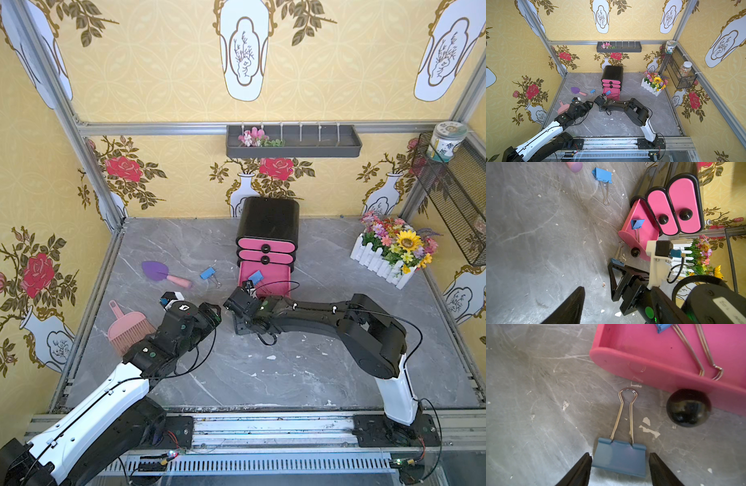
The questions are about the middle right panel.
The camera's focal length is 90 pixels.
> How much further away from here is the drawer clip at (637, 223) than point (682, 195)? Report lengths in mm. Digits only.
74
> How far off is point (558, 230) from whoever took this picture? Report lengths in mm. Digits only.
171
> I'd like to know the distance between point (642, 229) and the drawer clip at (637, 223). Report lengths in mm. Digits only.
61
